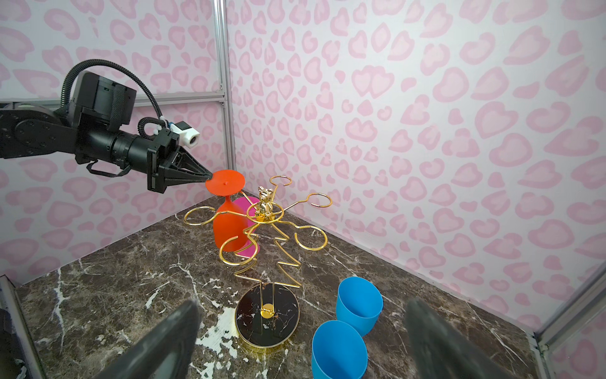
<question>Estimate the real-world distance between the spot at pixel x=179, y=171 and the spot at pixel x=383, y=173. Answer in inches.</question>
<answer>Roughly 21.9 inches.</answer>
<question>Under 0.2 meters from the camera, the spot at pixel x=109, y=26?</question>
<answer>No.</answer>
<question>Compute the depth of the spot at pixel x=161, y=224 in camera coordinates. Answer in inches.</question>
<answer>Roughly 30.3 inches.</answer>
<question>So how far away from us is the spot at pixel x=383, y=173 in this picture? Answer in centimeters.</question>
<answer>Roughly 66.8 centimeters.</answer>
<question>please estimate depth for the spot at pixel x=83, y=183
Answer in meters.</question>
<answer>Roughly 0.633 meters.</answer>
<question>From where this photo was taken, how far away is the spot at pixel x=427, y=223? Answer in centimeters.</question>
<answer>Roughly 64.0 centimeters.</answer>
